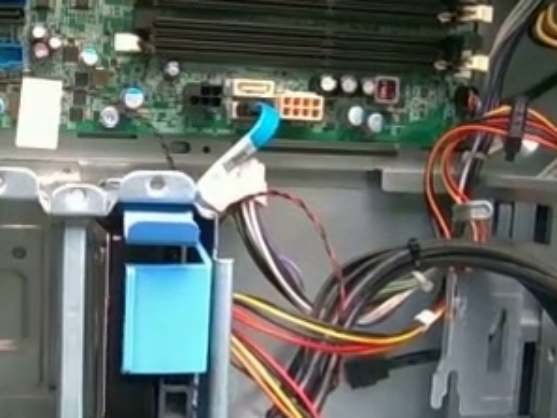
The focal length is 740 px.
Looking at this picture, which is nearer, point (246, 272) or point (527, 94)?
point (246, 272)

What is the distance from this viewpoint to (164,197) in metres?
0.17

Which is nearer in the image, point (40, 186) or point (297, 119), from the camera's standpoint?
point (40, 186)

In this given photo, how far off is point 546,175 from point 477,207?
33mm

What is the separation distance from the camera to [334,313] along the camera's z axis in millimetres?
295

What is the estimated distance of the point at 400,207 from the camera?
357mm

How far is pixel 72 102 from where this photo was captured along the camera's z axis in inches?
11.47

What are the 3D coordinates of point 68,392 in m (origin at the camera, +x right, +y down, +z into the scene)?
(-0.049, 0.043, 0.167)

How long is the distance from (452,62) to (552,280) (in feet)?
0.35

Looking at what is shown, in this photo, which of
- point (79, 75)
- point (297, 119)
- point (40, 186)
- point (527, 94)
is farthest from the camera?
point (527, 94)

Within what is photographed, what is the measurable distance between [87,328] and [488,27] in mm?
250

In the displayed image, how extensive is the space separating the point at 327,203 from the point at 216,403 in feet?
0.56

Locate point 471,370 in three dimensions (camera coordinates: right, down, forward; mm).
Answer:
(76, 65, 313)

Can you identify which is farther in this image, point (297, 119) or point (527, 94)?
point (527, 94)

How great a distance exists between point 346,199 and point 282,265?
0.06 metres

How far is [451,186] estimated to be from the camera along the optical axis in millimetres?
332

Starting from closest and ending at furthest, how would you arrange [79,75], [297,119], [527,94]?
[79,75] → [297,119] → [527,94]

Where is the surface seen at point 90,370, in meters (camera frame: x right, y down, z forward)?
(-0.046, 0.040, 0.178)

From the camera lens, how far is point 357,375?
14.08 inches

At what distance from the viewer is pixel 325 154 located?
341mm

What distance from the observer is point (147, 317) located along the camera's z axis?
0.17 meters

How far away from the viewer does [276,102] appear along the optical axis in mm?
315

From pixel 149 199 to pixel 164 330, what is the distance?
0.03m
